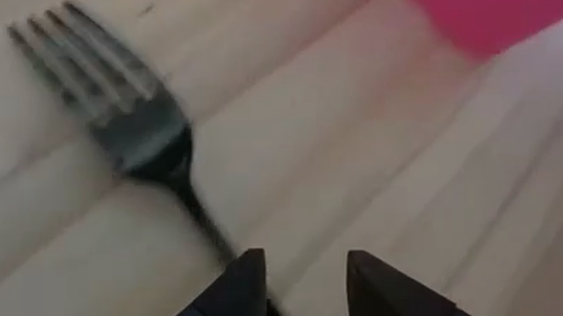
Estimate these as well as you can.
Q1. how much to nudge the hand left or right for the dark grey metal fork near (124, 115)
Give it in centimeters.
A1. Maybe 4.9 cm left.

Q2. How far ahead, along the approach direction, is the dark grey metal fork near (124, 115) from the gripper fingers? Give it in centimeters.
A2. About 2.2 cm along the axis.

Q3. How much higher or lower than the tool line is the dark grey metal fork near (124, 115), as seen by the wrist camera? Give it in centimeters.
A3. Shift 3.4 cm up to line up.

